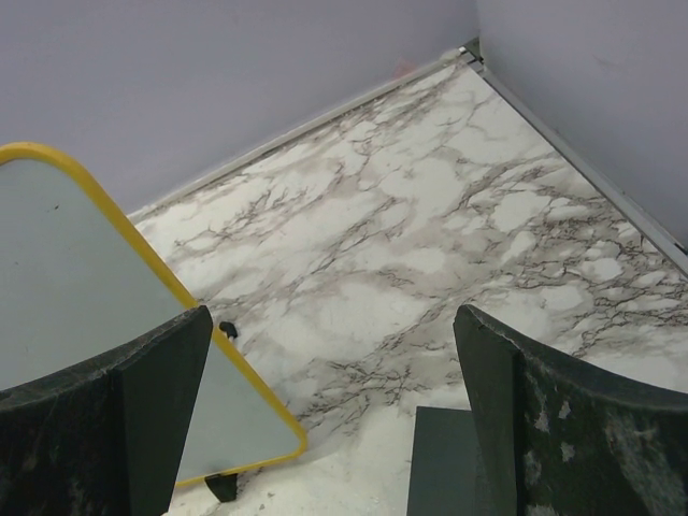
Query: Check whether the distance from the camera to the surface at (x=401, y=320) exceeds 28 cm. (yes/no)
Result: yes
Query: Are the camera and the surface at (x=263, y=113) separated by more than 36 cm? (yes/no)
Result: yes
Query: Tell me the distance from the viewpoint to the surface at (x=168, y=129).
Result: about 58.1 cm
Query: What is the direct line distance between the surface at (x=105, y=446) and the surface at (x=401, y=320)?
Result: about 32.2 cm
